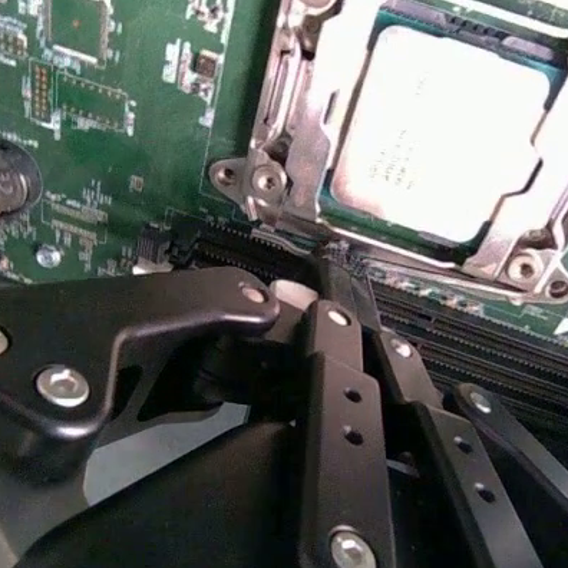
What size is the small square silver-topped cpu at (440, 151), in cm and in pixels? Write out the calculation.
Actual size ~ 4.3 cm
Edge pixels: (415, 230), (474, 47)
Apparent size = sqrt((474 - 415)**2 + (230 - 47)**2) = 192 px
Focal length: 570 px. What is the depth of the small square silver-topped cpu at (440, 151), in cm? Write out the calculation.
Depth = focal length * actual size / apparent size = 570 * 4.3 / 192 = 12.8 cm
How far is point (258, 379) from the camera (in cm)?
11.1
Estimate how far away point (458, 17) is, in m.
0.119
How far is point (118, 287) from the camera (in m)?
0.094
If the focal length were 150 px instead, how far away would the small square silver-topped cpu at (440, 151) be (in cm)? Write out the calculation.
Depth = focal length * actual size / apparent size = 150 * 4.3 / 192 = 3.4 cm
